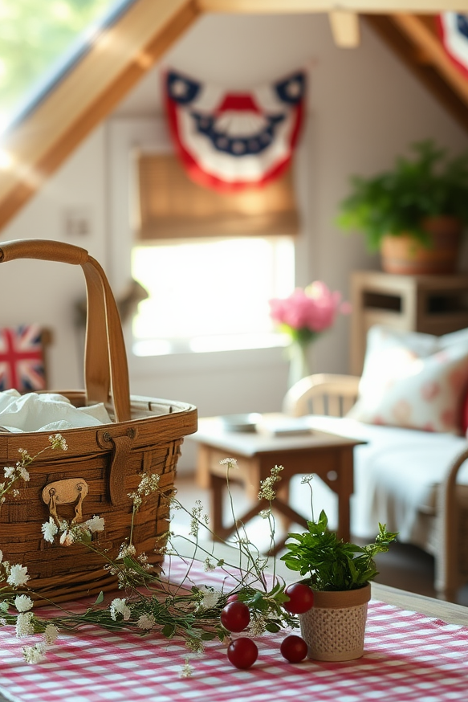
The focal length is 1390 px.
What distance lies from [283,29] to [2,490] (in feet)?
16.9

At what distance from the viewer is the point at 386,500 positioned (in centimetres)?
472

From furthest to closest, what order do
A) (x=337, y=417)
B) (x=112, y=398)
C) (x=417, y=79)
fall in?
1. (x=417, y=79)
2. (x=337, y=417)
3. (x=112, y=398)

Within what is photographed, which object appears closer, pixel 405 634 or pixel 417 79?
pixel 405 634

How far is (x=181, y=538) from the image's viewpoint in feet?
7.76

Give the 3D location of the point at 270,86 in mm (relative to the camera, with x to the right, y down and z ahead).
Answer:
(176, -1259, 6572)

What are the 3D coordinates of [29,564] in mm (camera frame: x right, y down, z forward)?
(-274, 285, 1856)

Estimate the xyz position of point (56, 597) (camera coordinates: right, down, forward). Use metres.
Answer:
(-0.24, 0.34, 1.88)

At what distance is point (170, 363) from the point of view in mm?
6537

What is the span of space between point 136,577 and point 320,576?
0.32 meters

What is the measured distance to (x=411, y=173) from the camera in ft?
20.9

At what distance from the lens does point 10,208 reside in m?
5.72

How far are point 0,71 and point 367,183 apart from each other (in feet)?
11.0

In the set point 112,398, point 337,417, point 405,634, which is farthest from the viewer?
point 337,417

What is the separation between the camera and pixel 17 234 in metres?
6.22

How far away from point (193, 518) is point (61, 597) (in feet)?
0.71

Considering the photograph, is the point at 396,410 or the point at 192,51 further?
the point at 192,51

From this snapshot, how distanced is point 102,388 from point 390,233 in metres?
4.34

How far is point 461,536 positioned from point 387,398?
2.99ft

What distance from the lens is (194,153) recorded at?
641 cm

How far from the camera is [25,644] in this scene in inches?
69.1

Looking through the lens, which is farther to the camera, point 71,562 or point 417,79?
point 417,79

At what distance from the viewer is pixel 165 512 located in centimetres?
203
